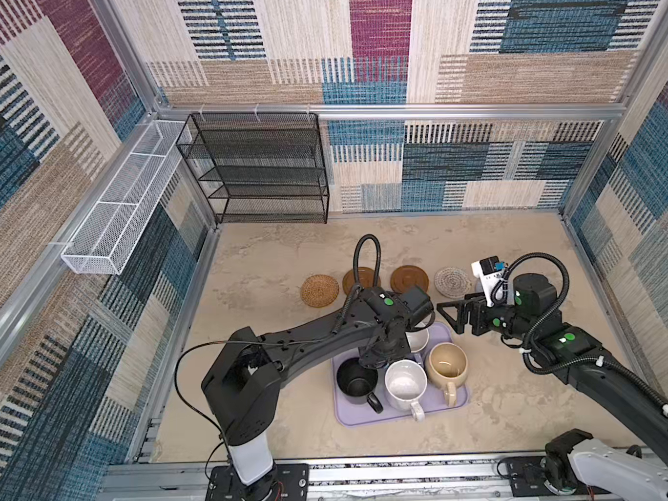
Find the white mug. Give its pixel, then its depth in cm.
(406, 381), 86.6 cm
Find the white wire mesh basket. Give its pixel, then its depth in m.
(112, 227), 0.738 m
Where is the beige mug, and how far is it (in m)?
(447, 363), 0.893 m
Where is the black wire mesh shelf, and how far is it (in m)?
(247, 165), 1.111 m
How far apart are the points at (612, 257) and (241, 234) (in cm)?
111.6
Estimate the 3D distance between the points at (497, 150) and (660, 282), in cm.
53.2
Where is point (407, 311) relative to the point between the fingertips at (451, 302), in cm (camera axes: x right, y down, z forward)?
-10.8, -0.4, -14.7
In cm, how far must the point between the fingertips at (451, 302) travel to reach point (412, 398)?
21.6
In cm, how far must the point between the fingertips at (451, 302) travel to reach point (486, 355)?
22.3
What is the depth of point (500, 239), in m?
1.192
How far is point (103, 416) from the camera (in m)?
0.770
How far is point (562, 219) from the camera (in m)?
1.231
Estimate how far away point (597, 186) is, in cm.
110.8
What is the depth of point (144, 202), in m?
0.735
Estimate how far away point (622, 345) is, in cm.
98.8
